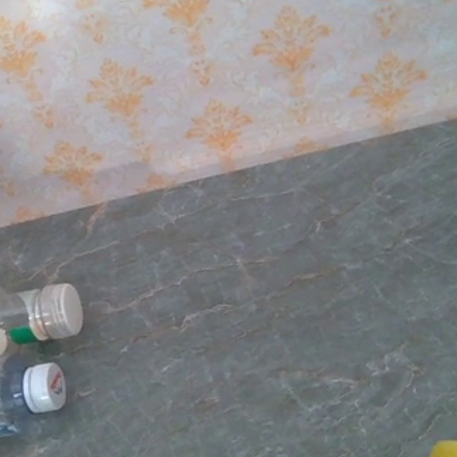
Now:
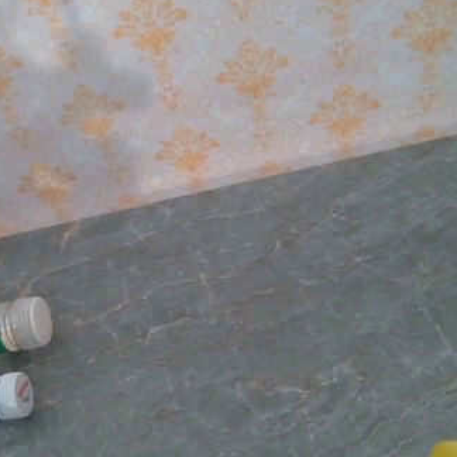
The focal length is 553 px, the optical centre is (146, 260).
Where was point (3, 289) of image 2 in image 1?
[29, 276]
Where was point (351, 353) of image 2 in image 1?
[403, 341]
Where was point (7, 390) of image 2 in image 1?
[39, 381]
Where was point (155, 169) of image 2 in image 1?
[185, 148]
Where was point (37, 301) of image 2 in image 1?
[67, 288]
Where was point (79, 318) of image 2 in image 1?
[110, 305]
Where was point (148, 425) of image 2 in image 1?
[188, 417]
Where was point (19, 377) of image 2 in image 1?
[51, 368]
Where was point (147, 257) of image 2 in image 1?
[179, 240]
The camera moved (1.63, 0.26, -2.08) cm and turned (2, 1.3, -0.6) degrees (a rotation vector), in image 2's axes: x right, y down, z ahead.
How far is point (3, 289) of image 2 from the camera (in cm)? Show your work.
Same point in image 1: (29, 276)
Lens distortion: small
Corrected for the turn = (29, 276) rotated by (-2, -1.3, 0.6) degrees = (15, 294)
Disparity in x = 15 - 3 = 12 px
Pixels from centre = 15 - 146 = -131 px
Depth = (focal length * move right - pixels from centre * move ahead) / disparity = (553 * 1.63 - (-131) * (-2.08)) / 12 = (901.39 - 272.48) / 12 = 628.91 / 12 = 52.4 cm
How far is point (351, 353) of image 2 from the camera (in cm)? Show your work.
Same point in image 1: (403, 341)
Lens distortion: small
Corrected for the turn = (403, 341) rotated by (-2, -1.3, 0.6) degrees = (388, 363)
Disparity in x = 388 - 351 = 37 px
Pixels from centre = 388 - 146 = 242 px
Depth = (focal length * move right - pixels from centre * move ahead) / disparity = (553 * 1.63 - 242 * (-2.08)) / 37 = (901.39 - (-503.36)) / 37 = 1404.75 / 37 = 38.0 cm
